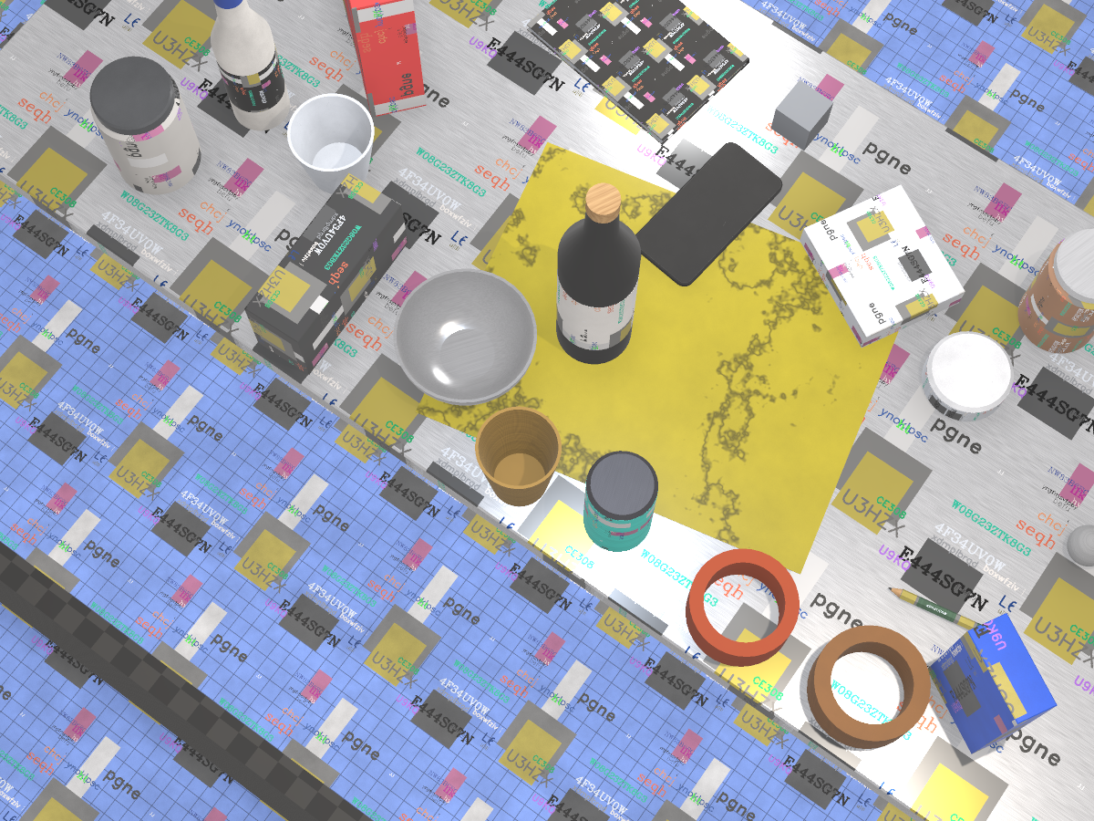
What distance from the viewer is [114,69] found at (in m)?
1.760

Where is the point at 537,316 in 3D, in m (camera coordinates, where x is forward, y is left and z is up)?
(1.832, 0.010, 0.095)

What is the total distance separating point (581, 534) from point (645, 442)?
0.368ft

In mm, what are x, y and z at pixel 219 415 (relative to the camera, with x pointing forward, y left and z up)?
(2662, 480, -7)

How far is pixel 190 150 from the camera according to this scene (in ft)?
6.036

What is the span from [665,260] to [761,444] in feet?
0.703

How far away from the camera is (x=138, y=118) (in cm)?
174.3

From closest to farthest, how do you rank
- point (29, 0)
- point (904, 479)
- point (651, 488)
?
point (651, 488), point (904, 479), point (29, 0)

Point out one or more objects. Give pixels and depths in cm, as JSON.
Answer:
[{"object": "jar", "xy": [145, 125], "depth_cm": 174.2}, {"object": "box", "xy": [990, 683], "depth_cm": 155.1}]

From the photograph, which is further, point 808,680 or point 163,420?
point 163,420

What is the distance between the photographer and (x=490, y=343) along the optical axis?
1.818 meters

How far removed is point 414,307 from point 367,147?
167mm

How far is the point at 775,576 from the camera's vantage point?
169.6 cm

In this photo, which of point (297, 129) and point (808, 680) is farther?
point (297, 129)

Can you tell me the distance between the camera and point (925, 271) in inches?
71.42

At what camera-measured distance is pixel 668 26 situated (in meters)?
1.928

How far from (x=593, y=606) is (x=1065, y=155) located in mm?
1021

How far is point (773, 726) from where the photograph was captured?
2.517 meters
